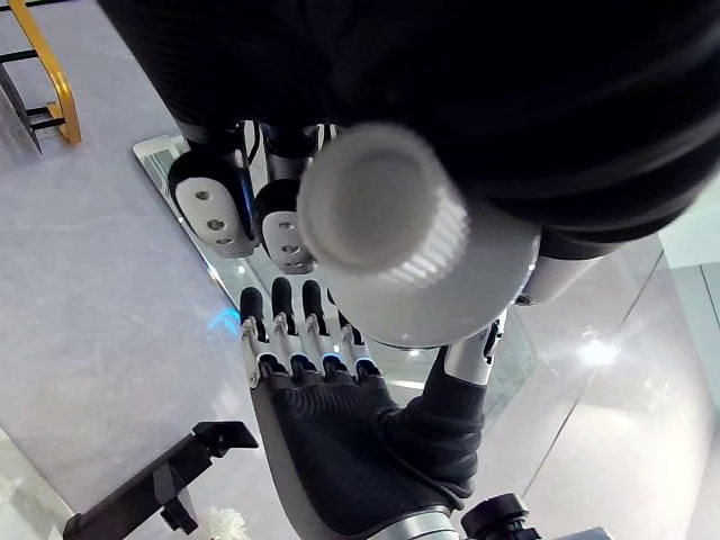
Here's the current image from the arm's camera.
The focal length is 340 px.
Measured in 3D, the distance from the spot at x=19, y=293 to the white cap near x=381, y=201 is 470 millimeters.
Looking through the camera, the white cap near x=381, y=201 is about 60 millimeters away.
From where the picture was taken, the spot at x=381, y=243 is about 61 millimeters away.
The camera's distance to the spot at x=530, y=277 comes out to 85 millimeters.
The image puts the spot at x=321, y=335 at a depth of 206 millimeters.
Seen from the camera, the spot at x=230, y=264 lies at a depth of 476 millimeters.
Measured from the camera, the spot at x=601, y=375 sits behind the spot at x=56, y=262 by 636 millimeters.
